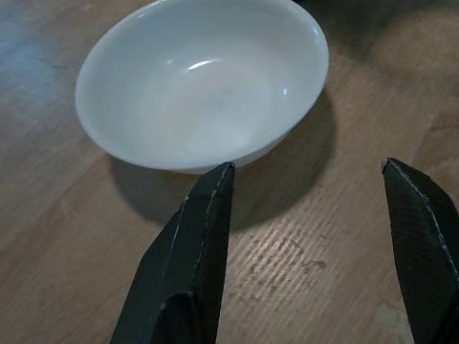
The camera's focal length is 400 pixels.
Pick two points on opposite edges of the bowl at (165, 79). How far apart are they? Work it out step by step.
True size ≈ 15.2 cm
Opposite edges: (76, 79), (325, 79)
Size in pixels = 325 - 76 = 249 px
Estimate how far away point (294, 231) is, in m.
0.225
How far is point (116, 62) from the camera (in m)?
0.263
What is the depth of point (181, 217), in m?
0.080
